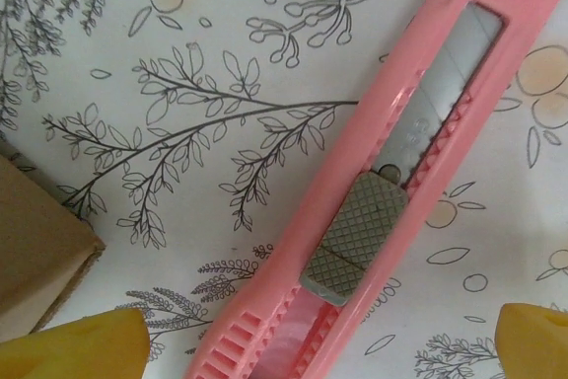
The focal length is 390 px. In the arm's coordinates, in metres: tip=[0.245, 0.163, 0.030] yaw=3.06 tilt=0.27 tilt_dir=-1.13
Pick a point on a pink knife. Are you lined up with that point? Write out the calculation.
Pink knife: pixel (385, 200)
Going straight down, the gripper lands at: (325, 315)
Error right in the image: about 0.014 m
Error up in the image: about 0.031 m
Image right, in the arm's axes = (cos(yaw), sin(yaw)) = (cos(3.06), sin(3.06)) = (-0.997, 0.082)
Image up, in the arm's axes = (-sin(yaw), cos(yaw)) = (-0.082, -0.997)
Move = error right * image right + error up * image up = 0.014 * (-0.997, 0.082) + 0.031 * (-0.082, -0.997) = (-0.017, -0.030) m
Target = tip + move = (0.245, 0.163) + (-0.017, -0.030) = (0.228, 0.133) m
Length of the move = sqrt((-0.017)^2 + (-0.030)^2) = 0.034 m
Lined up (within 0.02 m)? 0.034 >= 0.02, so no
